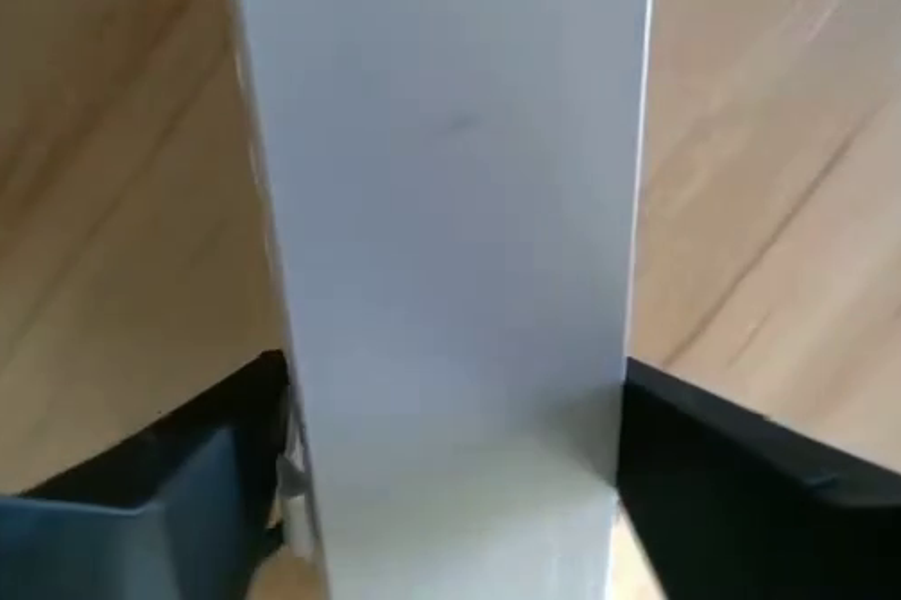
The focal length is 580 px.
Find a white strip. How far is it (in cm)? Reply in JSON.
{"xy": [445, 65], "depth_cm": 6.6}
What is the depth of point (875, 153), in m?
0.161
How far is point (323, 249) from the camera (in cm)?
7.1
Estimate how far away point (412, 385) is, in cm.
7.9
